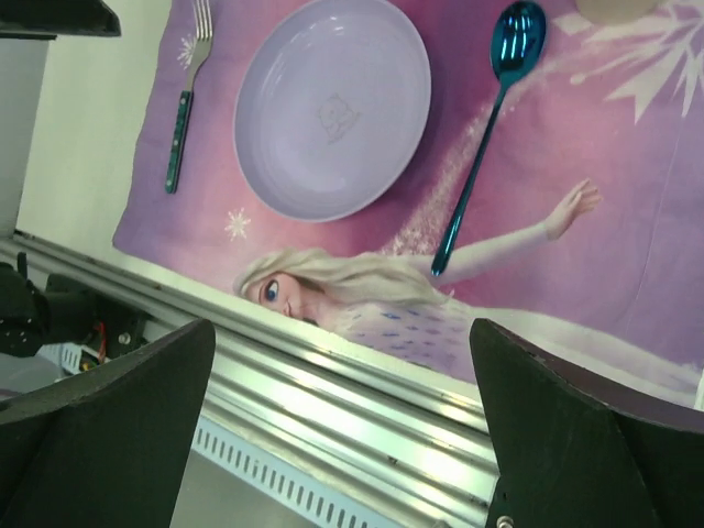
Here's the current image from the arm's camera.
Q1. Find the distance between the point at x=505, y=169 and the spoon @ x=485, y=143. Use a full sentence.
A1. The point at x=505, y=169 and the spoon @ x=485, y=143 sit about 27 mm from each other.

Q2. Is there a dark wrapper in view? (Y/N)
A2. N

